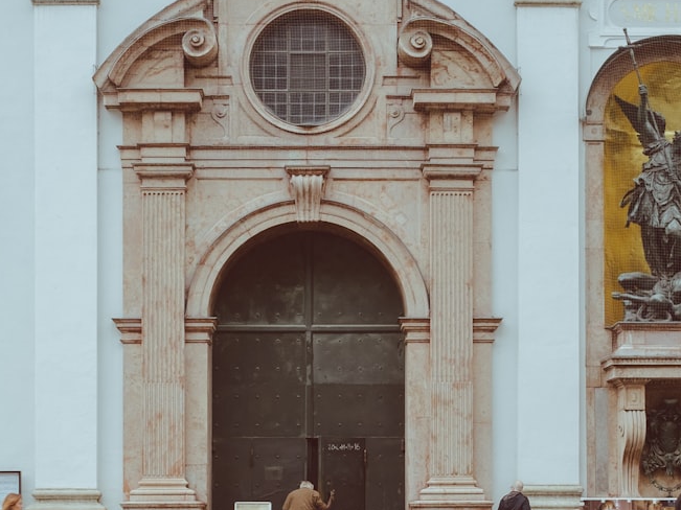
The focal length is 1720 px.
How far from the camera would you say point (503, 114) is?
25810 millimetres

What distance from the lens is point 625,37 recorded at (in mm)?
25803

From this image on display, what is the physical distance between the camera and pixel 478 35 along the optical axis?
25.4m

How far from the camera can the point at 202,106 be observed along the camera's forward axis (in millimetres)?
25599

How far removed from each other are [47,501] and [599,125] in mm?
9931

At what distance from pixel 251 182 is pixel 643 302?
6.07 meters

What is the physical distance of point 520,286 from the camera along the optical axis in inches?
1005

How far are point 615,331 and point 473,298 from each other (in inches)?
85.0

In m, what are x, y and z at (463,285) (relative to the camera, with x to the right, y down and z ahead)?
(1.82, 0.46, 25.39)

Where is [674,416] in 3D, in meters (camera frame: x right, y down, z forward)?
(4.95, 2.40, 25.54)

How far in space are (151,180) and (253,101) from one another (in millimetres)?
1939

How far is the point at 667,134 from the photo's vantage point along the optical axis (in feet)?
85.2

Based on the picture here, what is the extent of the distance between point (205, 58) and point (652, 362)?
790 centimetres

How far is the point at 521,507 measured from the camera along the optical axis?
24.1 metres

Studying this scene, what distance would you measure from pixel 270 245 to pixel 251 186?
5.12 feet

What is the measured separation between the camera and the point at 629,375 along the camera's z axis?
2488 centimetres

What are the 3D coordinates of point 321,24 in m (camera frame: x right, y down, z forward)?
(-0.29, -3.50, 26.09)

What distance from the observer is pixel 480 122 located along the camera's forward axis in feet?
84.5
